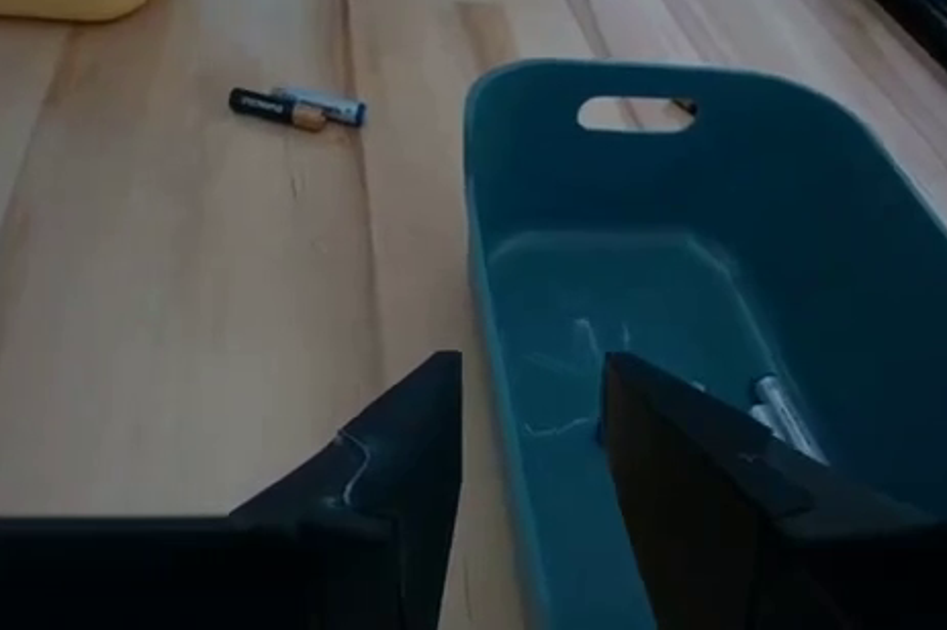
**Which half of the photo, right or left, would you crop off to keep the part of the teal bin at <729, 248>?**
Left

**To tow the teal bin at <729, 248> toward the nearer side edge of the picture, do you pull it left?**
No

